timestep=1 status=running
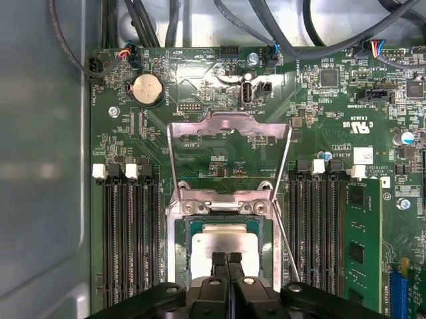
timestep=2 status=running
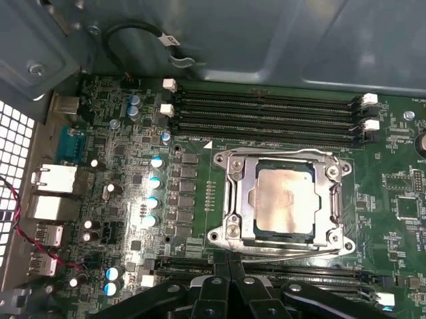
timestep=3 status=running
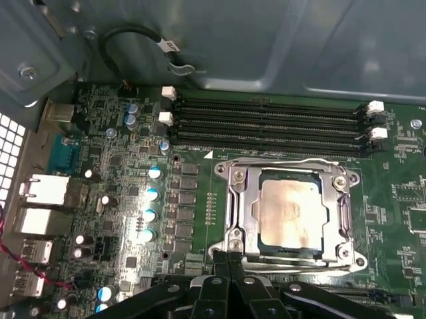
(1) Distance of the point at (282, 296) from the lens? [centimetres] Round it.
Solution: 10 centimeters
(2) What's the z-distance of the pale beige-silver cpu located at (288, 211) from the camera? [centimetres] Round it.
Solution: 17 centimeters
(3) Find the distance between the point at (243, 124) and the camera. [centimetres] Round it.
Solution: 19 centimeters
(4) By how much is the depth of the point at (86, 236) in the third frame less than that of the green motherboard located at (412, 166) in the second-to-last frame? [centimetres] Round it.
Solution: 3 centimeters
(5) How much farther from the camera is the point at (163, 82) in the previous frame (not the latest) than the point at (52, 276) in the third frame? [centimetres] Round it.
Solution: 5 centimeters
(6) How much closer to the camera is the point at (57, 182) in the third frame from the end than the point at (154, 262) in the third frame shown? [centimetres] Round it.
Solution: 2 centimeters
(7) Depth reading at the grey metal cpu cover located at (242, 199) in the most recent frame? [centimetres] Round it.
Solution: 18 centimeters
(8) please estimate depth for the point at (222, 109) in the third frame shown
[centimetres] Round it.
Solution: 20 centimeters
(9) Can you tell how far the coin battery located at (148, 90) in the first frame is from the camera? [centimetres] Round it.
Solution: 17 centimeters
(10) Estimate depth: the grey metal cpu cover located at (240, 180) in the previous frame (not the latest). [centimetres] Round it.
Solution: 19 centimeters
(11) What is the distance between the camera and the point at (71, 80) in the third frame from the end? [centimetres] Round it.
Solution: 16 centimeters
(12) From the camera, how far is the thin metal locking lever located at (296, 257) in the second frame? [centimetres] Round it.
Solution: 18 centimeters
